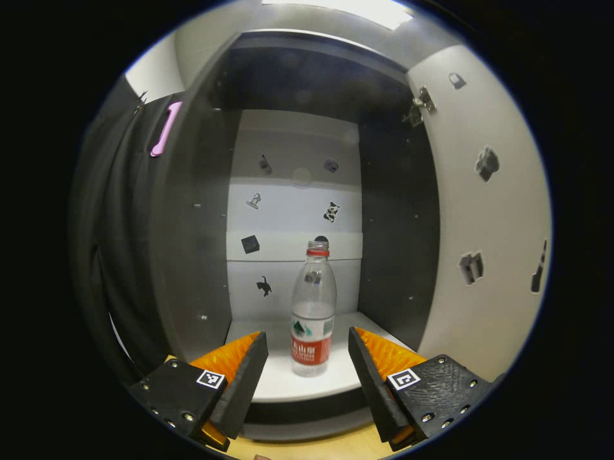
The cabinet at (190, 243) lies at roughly 0.227m from the camera.
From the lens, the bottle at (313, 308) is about 0.232m away.
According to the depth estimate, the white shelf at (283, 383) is 0.216m from the camera.
